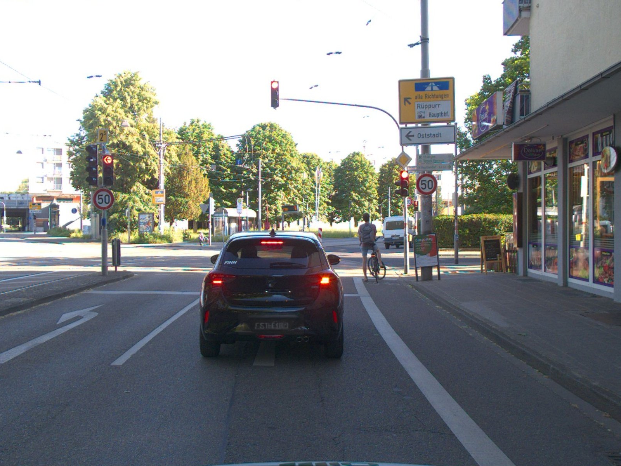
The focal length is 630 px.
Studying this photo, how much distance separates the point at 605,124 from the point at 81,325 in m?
9.94

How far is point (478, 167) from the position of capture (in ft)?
135

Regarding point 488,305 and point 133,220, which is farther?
point 133,220

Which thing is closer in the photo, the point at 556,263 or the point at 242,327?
the point at 242,327

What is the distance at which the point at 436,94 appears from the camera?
57.5 ft

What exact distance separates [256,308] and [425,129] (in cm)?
1180

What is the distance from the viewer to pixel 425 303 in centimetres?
1274

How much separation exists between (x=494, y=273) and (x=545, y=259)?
8.39 feet

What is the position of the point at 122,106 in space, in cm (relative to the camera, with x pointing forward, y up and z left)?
(5772, 1116, 1751)

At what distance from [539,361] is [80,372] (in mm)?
5029

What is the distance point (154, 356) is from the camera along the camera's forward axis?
24.1ft

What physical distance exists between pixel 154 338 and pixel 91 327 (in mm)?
1363

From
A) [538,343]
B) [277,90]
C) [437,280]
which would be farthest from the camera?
[277,90]

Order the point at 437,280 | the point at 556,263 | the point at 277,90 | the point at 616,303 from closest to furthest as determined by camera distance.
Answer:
the point at 616,303
the point at 556,263
the point at 437,280
the point at 277,90

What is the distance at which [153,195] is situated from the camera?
182 feet

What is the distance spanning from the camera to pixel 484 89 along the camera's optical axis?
22.4 metres

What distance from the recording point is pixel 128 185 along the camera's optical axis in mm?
59458

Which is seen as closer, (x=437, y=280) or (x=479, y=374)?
(x=479, y=374)

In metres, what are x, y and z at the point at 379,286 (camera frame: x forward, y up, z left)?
(16.38, -1.31, -1.81)

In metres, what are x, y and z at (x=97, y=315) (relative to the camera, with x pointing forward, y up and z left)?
(10.54, -1.33, 3.61)

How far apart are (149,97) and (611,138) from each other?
52179 millimetres

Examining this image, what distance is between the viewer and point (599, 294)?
1225 cm

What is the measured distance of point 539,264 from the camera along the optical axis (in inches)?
633
